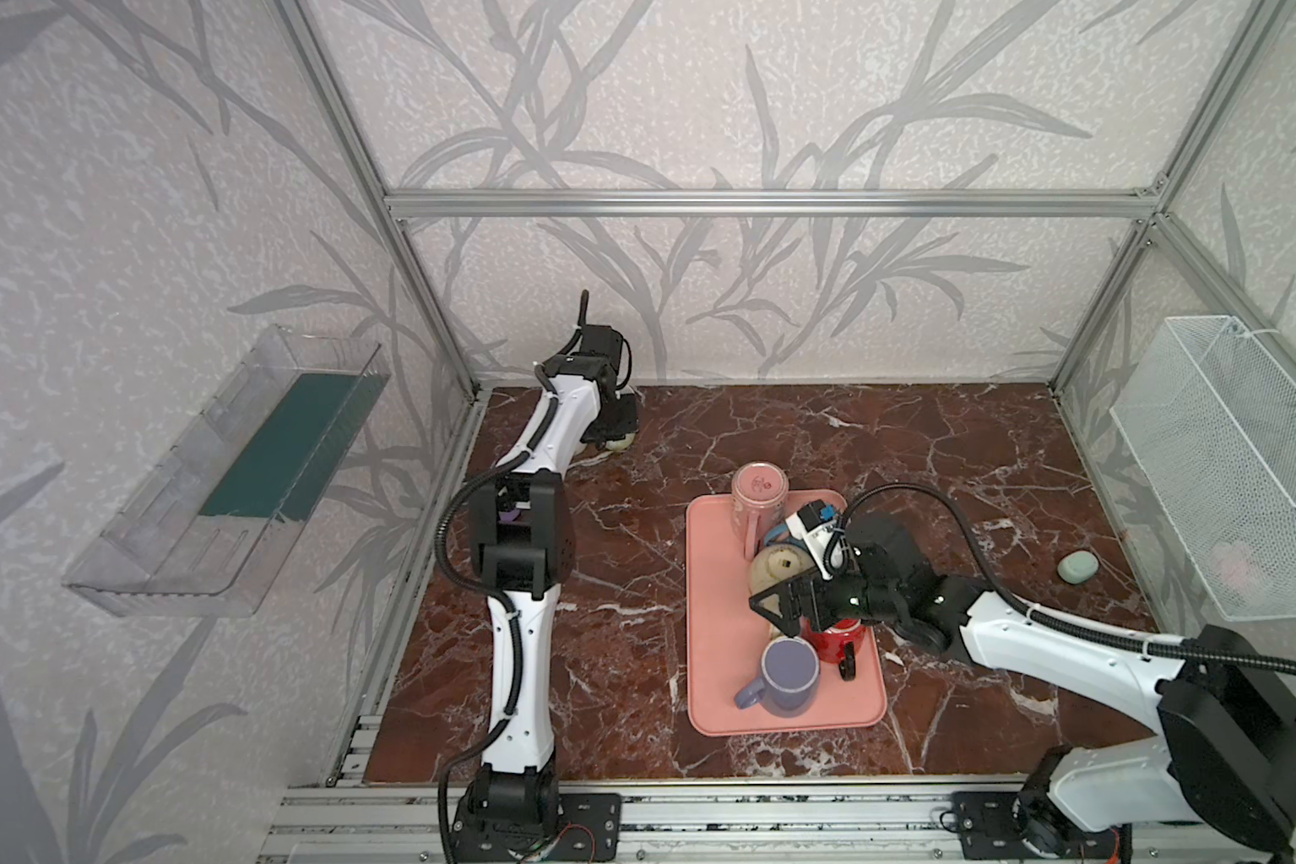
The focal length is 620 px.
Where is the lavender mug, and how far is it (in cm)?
(786, 683), 77.8 cm
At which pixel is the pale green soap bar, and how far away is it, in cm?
(1076, 567), 95.9 cm
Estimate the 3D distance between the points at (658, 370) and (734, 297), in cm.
23.1
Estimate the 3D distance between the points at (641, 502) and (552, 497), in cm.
44.7
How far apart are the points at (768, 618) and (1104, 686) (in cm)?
36.9
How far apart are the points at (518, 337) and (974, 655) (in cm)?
97.4
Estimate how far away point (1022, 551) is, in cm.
100.7
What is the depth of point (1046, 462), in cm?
112.5
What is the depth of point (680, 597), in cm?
94.9
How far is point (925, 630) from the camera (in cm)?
62.1
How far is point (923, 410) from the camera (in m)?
1.21
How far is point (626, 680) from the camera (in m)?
0.87
